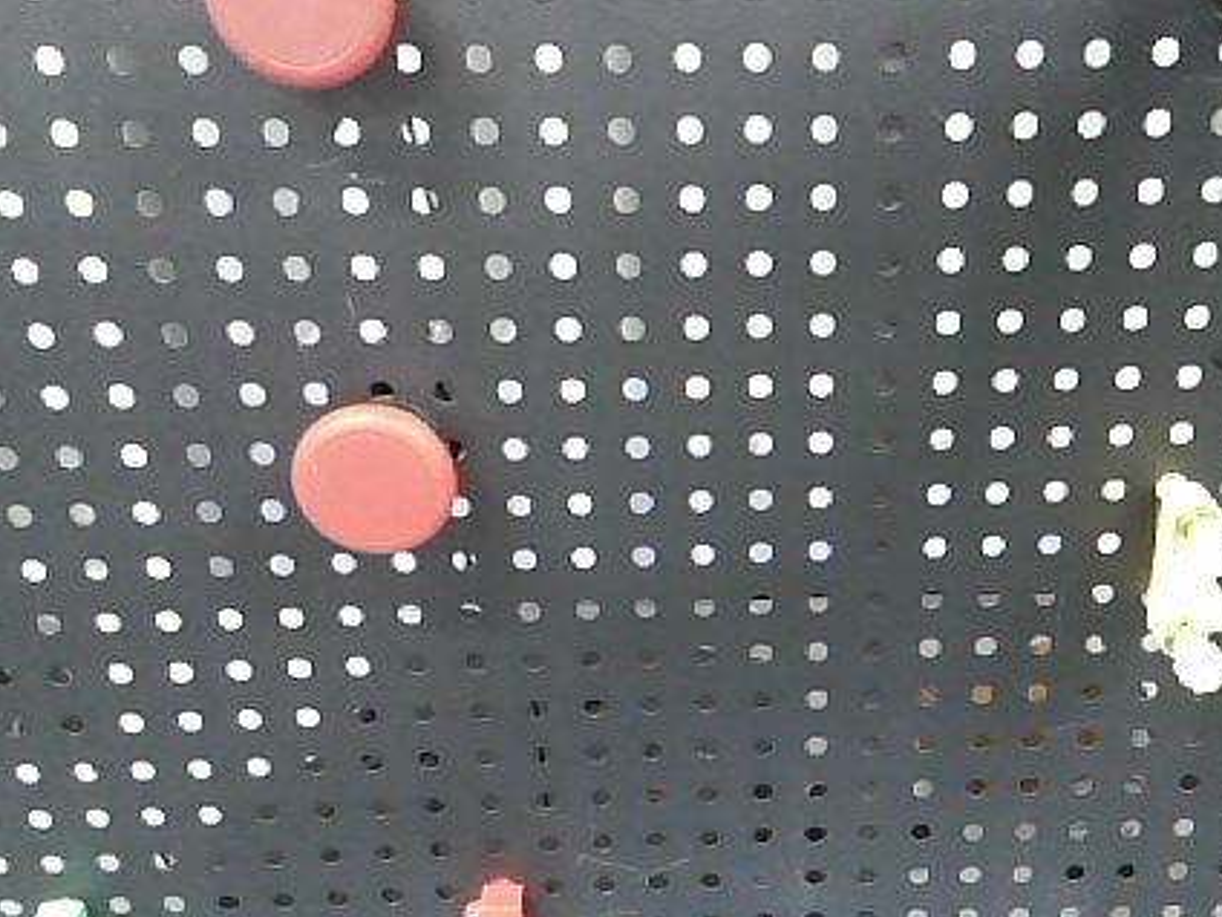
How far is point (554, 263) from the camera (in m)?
0.34
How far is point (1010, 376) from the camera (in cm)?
36.1
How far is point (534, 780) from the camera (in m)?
0.41
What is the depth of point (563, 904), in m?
0.43
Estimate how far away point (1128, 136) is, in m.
0.34
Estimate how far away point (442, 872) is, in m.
0.42
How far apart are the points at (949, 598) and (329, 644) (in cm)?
17.0
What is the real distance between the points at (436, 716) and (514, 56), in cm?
17.8
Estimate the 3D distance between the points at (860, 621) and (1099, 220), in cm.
12.3
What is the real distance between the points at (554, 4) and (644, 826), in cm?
22.5
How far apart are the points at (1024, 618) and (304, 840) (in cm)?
21.9
